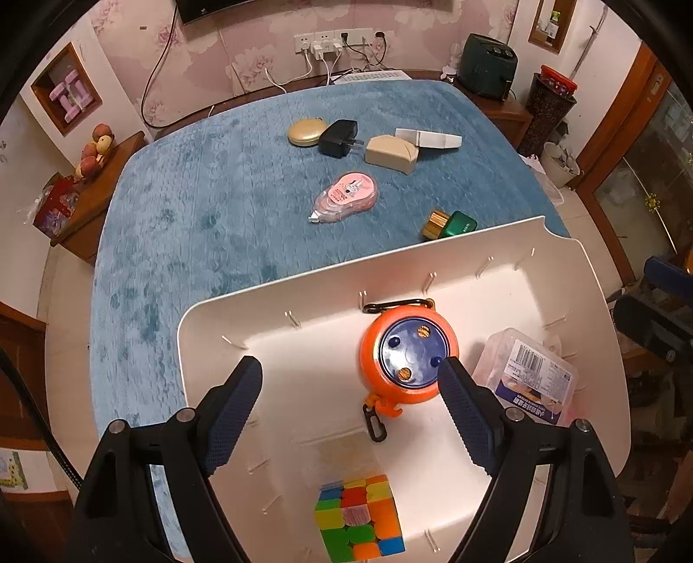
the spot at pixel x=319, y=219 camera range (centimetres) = 25.9
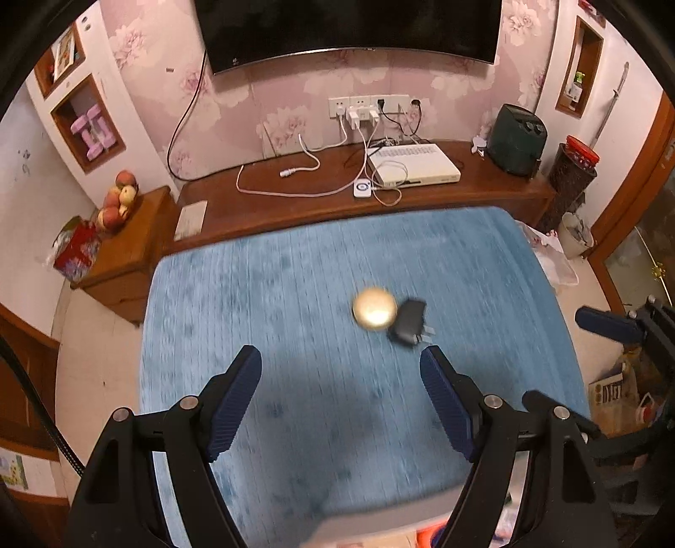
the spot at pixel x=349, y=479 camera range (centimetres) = 22.6
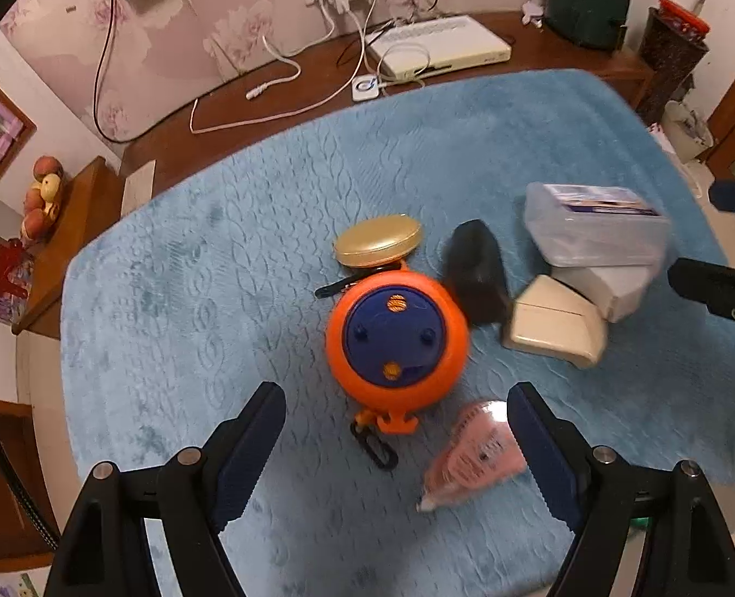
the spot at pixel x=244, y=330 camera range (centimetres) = 21.9
